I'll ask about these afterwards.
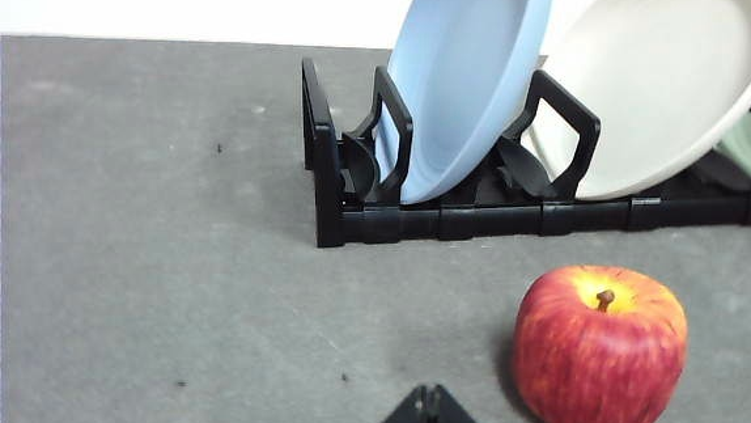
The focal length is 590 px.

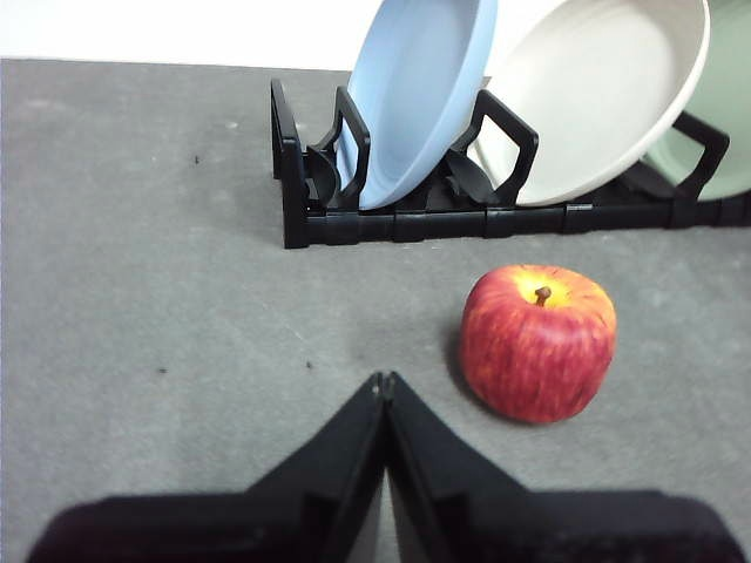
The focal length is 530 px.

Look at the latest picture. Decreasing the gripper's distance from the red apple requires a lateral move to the right.
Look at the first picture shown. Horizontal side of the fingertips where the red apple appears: right
